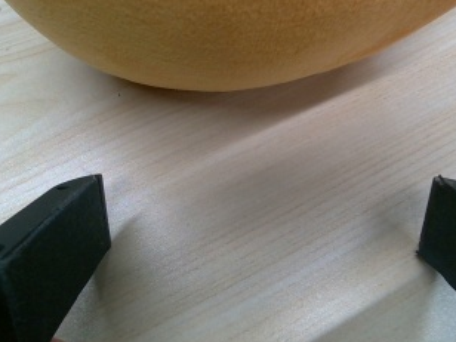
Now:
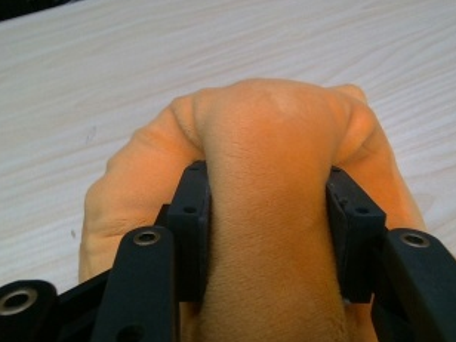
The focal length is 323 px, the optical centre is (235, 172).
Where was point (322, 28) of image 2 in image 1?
out of view
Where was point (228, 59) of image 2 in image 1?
out of view
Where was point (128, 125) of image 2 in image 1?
out of view
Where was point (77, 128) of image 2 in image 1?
out of view
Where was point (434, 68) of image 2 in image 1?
out of view
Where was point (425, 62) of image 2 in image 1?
out of view
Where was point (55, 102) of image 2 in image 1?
out of view
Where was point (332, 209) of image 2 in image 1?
on the gripper
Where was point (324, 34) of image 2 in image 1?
out of view
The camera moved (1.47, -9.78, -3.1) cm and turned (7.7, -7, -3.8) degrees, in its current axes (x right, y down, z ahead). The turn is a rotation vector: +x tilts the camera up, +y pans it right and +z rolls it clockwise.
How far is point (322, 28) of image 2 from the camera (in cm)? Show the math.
Match in image 1: out of view, so can't triangulate
Estimated depth ≈ 29.7 cm
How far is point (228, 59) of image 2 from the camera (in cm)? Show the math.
Match in image 1: out of view, so can't triangulate
Estimated depth ≈ 28.2 cm
